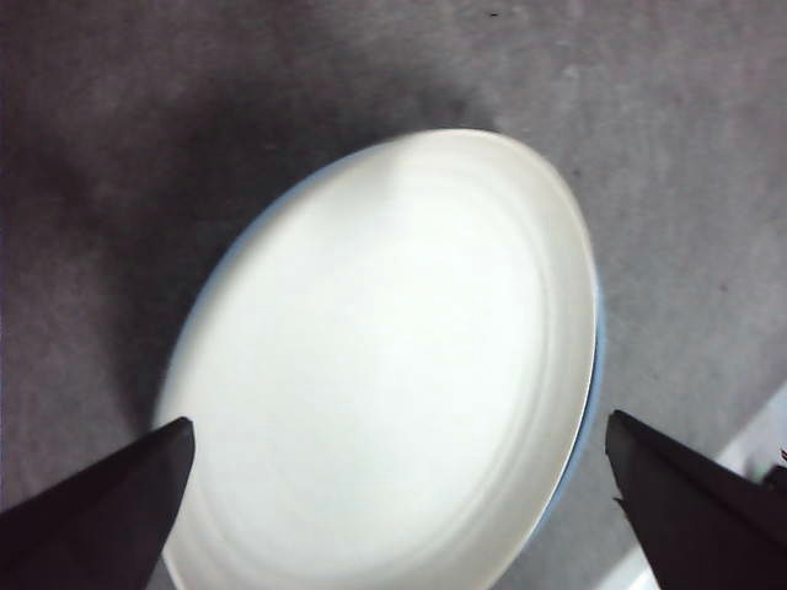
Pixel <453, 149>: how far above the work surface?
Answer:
0.9 inches
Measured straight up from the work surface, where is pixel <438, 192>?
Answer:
0.7 inches
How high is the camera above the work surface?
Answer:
7.7 inches
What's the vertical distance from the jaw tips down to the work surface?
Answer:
3.9 inches
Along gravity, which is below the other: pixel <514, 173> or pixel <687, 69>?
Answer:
pixel <687, 69>
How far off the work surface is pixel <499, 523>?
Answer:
0.6 inches
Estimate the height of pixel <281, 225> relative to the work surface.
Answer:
0.6 inches
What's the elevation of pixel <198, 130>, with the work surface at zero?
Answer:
0.0 inches
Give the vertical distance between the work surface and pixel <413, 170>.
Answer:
0.7 inches
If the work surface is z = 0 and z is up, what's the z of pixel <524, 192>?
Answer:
0.8 inches
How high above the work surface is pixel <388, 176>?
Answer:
0.7 inches
